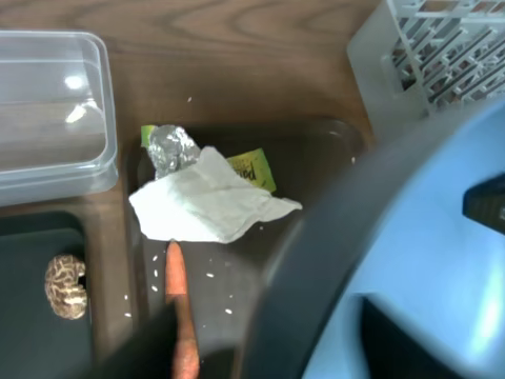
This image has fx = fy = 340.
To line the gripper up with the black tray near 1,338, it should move 24 centimeters left and 18 centimeters down.
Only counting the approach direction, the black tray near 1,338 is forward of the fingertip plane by 14 centimeters.
